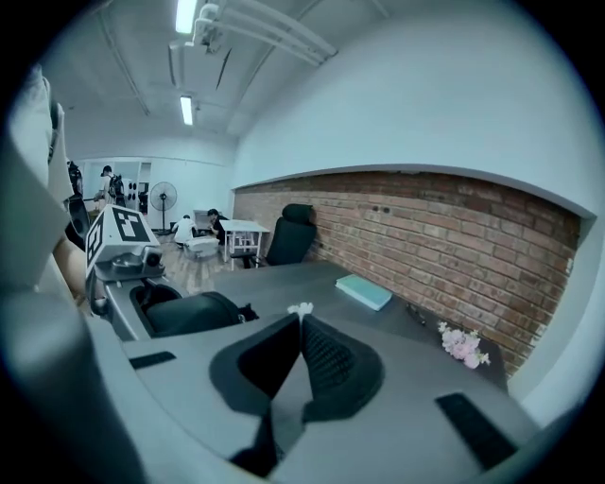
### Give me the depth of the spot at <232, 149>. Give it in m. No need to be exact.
about 3.6 m

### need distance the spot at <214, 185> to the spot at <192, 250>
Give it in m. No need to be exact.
about 2.4 m

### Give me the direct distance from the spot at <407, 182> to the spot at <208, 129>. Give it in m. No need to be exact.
about 5.2 m

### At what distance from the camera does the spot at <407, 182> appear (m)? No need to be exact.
about 0.6 m

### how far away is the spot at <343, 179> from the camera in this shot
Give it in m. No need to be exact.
about 1.0 m

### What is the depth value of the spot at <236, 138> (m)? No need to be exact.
about 3.6 m

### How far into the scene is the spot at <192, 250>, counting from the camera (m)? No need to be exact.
about 2.1 m

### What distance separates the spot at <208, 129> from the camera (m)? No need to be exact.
about 3.1 m

